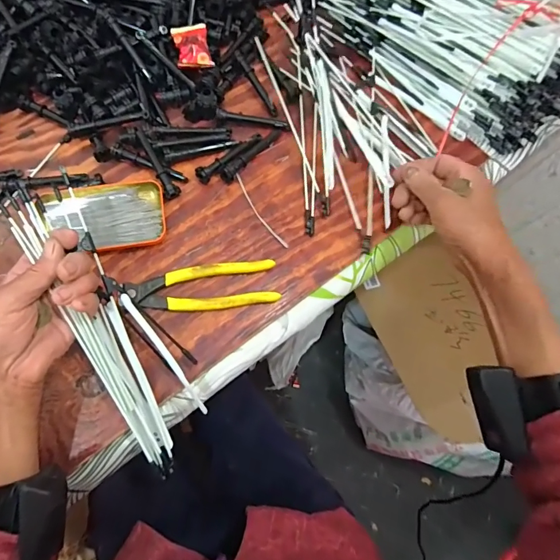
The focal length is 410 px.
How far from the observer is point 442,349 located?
2.993 feet

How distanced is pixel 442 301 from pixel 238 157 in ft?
1.95

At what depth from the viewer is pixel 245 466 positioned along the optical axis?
58.0 cm

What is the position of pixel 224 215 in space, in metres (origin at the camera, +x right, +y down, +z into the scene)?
(-0.067, -0.077, 0.463)

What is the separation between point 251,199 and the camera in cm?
47.3

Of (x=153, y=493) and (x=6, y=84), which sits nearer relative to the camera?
(x=6, y=84)

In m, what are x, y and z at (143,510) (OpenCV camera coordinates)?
(-0.188, 0.309, 0.543)

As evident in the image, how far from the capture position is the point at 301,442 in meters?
1.16

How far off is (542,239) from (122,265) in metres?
0.86

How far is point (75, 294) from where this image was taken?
30.3cm

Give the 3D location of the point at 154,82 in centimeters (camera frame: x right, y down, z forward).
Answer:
(-15.7, -24.6, 47.1)

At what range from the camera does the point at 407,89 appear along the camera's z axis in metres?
0.54

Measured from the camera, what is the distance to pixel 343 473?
45.65 inches

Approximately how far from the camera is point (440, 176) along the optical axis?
44.7 centimetres

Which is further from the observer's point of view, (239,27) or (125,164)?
(239,27)

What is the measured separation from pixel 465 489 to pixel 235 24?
1.22 meters

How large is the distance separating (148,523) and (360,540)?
26.8 centimetres

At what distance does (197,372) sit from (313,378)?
0.83 m

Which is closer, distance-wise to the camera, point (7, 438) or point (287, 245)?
point (7, 438)

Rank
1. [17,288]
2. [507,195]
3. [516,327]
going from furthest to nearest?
[507,195], [516,327], [17,288]

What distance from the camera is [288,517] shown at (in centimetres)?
51.0

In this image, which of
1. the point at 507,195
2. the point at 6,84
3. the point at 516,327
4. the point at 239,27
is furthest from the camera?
the point at 507,195

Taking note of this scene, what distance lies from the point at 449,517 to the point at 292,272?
1.04m
